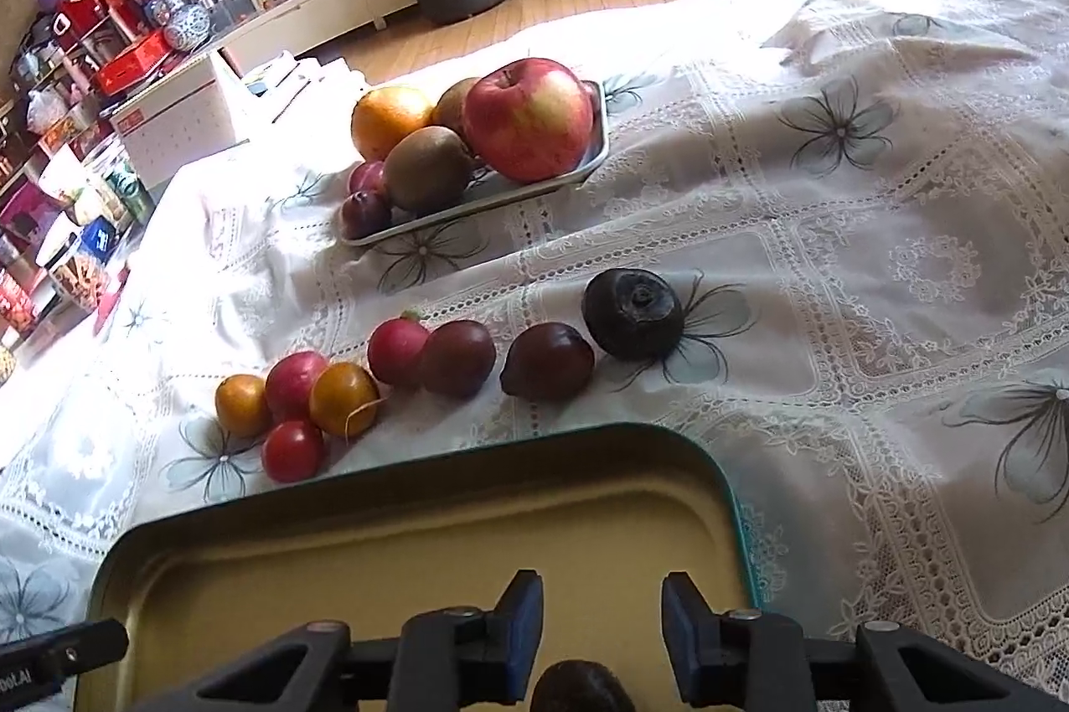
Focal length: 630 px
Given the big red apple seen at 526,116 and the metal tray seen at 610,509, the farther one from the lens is the big red apple.
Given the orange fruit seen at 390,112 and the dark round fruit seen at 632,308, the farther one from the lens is the orange fruit.
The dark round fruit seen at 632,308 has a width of 44 mm.
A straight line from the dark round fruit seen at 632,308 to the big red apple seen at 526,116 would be 140 mm long.
